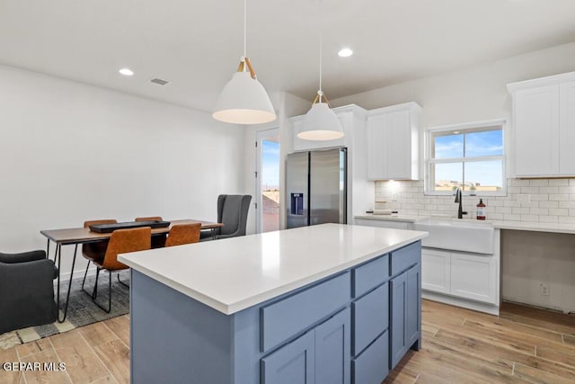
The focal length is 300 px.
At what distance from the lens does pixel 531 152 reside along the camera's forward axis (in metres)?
2.96

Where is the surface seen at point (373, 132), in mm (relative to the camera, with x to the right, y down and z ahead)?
(1171, -809, 4078)

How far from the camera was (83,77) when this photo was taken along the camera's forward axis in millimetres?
3912

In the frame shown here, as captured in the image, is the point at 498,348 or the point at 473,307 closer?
the point at 498,348

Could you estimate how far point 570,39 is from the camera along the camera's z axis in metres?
2.93

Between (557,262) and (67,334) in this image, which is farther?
(557,262)

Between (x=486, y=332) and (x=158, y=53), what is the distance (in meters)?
4.20

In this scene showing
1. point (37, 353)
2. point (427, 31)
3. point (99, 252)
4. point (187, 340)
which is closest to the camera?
point (187, 340)

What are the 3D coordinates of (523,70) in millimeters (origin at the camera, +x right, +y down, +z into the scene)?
(2565, -1319, 3250)

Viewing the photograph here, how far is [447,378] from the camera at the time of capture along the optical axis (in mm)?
2002

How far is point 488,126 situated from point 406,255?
2.40 m

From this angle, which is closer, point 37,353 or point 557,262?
point 37,353

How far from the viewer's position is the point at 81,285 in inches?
149

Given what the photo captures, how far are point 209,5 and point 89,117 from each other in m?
2.85

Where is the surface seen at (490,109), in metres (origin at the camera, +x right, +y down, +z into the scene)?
(2.34, -0.95, 3.45)

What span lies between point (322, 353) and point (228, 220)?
3.34 meters

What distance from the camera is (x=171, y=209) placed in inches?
200

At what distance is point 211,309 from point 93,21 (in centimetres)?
282

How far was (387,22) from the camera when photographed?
2621 millimetres

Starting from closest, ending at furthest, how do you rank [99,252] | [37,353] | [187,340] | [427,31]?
[187,340], [37,353], [427,31], [99,252]

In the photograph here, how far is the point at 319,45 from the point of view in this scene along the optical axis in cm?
302

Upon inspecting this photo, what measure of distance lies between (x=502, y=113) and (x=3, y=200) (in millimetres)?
5896

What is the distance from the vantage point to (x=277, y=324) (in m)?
1.10
